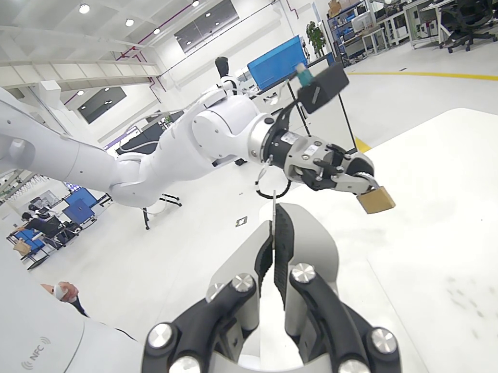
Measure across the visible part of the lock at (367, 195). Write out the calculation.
True size ≈ 3.5 cm
Edges: (359, 201), (381, 186)
Apparent size = sqrt((381 - 359)^2 + (201 - 186)^2) = 27 px
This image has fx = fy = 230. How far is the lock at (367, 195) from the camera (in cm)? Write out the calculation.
Distance = focal length * true size / apparent size = 230 * 3.5 / 27 = 29.8 cm
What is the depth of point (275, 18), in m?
5.437
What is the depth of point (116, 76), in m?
5.448
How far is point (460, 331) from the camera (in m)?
0.233
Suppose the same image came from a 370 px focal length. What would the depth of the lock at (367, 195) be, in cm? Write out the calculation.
Distance = focal length * true size / apparent size = 370 * 3.5 / 27 = 48.0 cm
